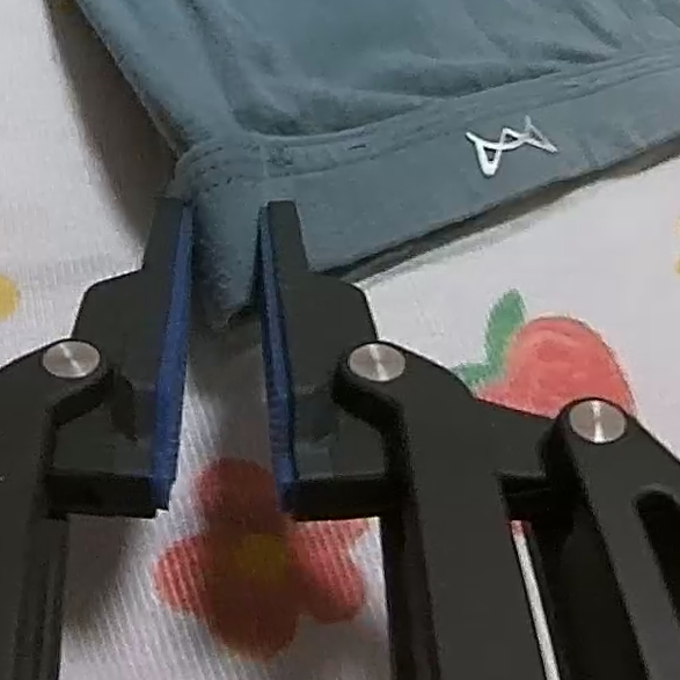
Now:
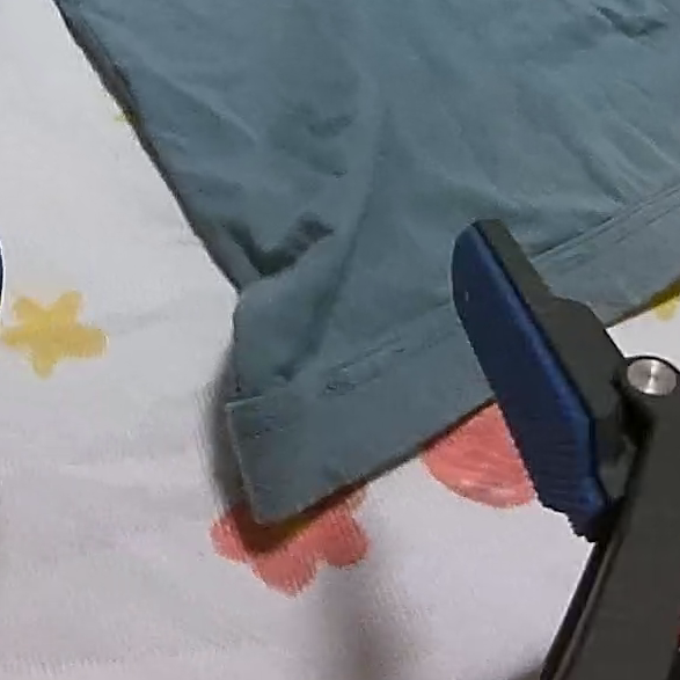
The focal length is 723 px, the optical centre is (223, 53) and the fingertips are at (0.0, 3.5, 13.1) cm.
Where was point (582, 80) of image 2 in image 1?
out of view
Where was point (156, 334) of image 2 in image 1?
[79, 289]
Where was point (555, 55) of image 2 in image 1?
out of view
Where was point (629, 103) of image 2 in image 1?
out of view
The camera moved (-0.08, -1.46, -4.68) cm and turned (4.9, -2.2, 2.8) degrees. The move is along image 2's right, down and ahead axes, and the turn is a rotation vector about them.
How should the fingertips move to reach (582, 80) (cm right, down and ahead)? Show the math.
Match in image 1: out of view, so can't triangulate
Depth by eye ≈ 23.9 cm
Right of the camera ≈ 13.0 cm
Down from the camera ≈ 1.0 cm
Offset = (right, down, depth) − fingertips = (13.0, 1.0, 23.9) − (0.0, 3.5, 13.1) = (13.0, -2.5, 10.8) cm
Between the fingers? no
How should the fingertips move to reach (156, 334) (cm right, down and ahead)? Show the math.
Match in image 1: (79, 289)
Lens distortion: too large to triangulate
Depth by eye ≈ 16.7 cm
Right of the camera ≈ -1.6 cm
Down from the camera ≈ 6.9 cm
Offset = (right, down, depth) − fingertips = (-1.6, 6.9, 16.7) − (0.0, 3.5, 13.1) = (-1.6, 3.4, 3.6) cm
Between the fingers? no
